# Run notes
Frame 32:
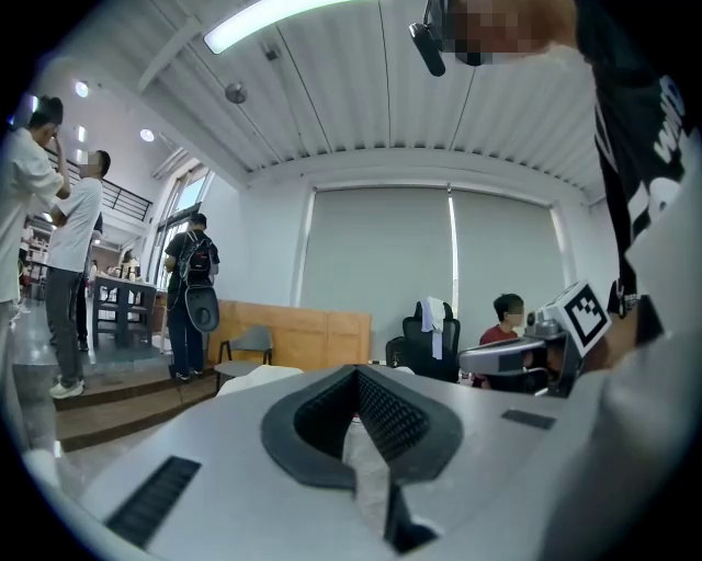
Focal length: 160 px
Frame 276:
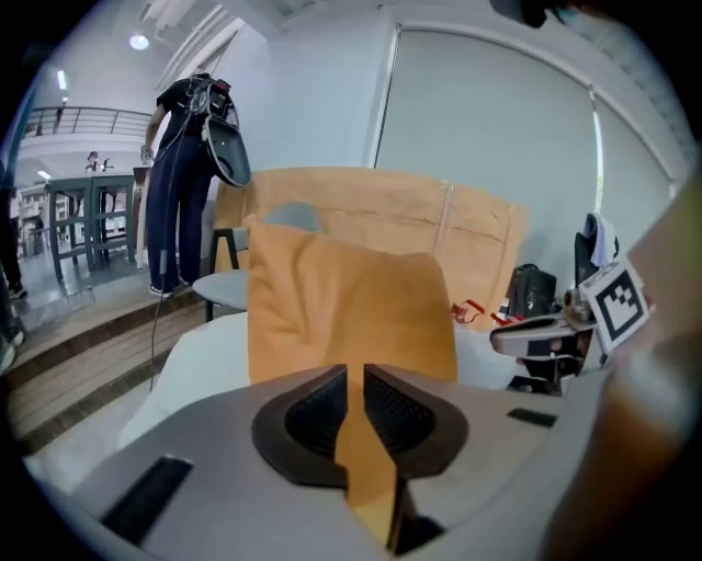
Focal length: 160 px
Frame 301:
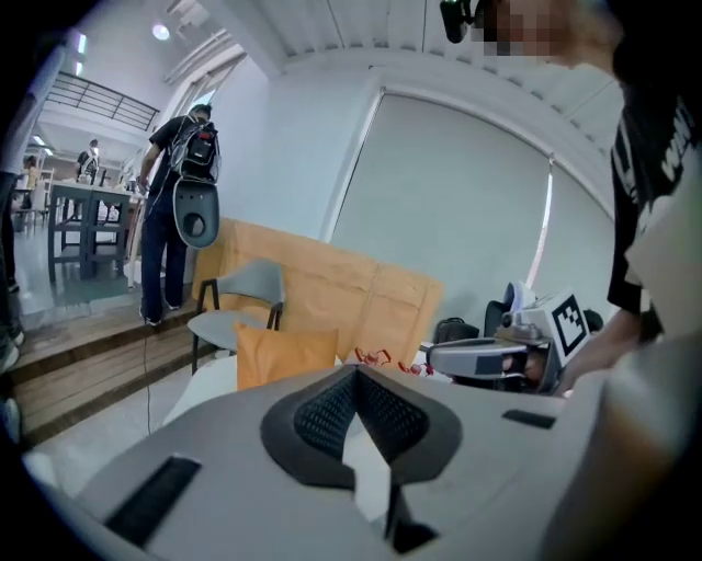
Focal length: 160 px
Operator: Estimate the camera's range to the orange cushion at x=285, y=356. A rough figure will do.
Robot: The distance between the lens and the orange cushion at x=285, y=356 is 0.5 m.
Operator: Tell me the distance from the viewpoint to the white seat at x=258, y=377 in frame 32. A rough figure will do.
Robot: The distance between the camera and the white seat at x=258, y=377 in frame 32 comes out to 1.0 m.
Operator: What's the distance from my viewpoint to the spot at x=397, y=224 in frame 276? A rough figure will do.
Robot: The camera is separated from the spot at x=397, y=224 in frame 276 by 0.7 m.
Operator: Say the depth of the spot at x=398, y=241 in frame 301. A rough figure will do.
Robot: Along the camera's viewing axis, the spot at x=398, y=241 in frame 301 is 1.2 m out.
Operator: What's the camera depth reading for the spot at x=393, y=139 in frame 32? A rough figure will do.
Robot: Measured from the camera, the spot at x=393, y=139 in frame 32 is 1.5 m away.
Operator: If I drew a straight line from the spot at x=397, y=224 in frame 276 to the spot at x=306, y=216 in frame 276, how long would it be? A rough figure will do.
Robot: The Euclidean distance from the spot at x=397, y=224 in frame 276 to the spot at x=306, y=216 in frame 276 measures 0.4 m.
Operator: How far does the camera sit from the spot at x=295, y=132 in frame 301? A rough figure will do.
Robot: From where the picture was taken, the spot at x=295, y=132 in frame 301 is about 1.0 m away.
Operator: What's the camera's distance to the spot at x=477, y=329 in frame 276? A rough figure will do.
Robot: Judging by eye, the spot at x=477, y=329 in frame 276 is 0.6 m from the camera.
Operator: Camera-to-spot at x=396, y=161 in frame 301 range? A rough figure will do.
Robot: The scene depth at the spot at x=396, y=161 in frame 301 is 1.1 m.
